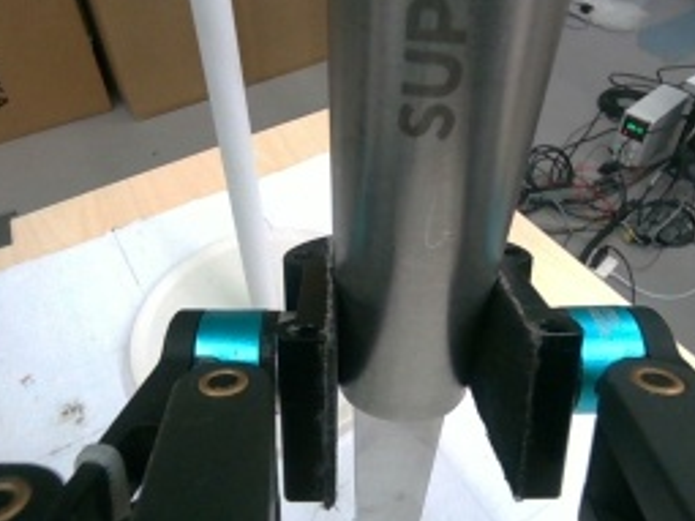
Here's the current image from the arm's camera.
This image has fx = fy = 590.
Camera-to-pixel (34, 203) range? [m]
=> The camera depth at pixel (34, 203) is 1.555 m.
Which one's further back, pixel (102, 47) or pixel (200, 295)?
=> Comparing how far pixel (102, 47) and pixel (200, 295) are from the camera, the farther is pixel (102, 47).
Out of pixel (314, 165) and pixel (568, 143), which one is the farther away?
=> Out of pixel (314, 165) and pixel (568, 143), the one further from the camera is pixel (568, 143).
